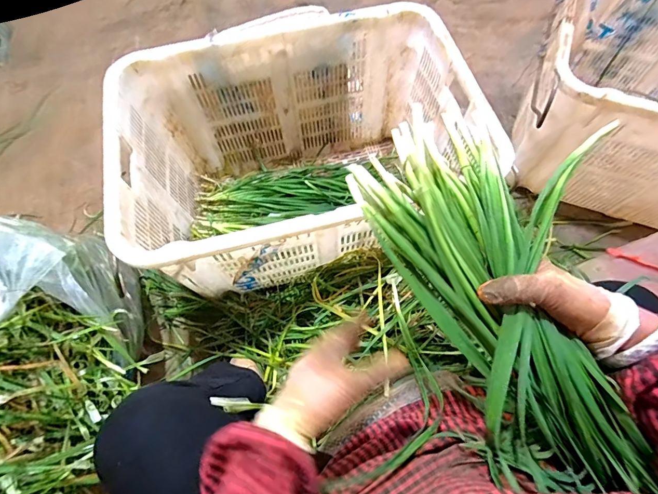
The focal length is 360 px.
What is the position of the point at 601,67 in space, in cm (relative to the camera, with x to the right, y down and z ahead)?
(86.6, -56.6, 114.4)

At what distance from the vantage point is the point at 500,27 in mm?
1479

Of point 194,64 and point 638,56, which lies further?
point 638,56

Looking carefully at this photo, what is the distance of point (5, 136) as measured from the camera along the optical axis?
1.140 m

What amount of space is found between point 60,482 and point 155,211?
1.558 feet

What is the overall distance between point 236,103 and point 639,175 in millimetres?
978

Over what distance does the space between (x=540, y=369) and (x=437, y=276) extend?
12.0 cm

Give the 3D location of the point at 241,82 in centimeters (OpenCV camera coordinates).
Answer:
(-20.1, -37.9, 84.9)

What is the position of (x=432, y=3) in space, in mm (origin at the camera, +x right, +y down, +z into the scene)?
(409, -948, 1436)

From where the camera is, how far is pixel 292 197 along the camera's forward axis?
0.955m

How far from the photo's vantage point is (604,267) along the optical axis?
585mm

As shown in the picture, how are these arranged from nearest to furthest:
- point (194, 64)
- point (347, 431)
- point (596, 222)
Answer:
1. point (347, 431)
2. point (194, 64)
3. point (596, 222)

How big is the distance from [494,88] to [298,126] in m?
0.769

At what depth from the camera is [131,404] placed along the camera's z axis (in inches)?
16.41

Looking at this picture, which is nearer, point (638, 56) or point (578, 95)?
point (578, 95)

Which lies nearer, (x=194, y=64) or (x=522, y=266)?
(x=522, y=266)

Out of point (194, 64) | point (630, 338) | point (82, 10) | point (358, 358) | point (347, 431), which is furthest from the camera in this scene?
point (82, 10)

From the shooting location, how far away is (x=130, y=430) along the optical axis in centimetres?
40.1

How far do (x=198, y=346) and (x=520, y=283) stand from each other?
71.0 cm

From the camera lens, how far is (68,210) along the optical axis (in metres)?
1.041

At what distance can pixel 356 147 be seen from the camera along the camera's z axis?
1.103 meters

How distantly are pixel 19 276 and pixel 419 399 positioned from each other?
0.608 m

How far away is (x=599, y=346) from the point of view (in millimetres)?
309
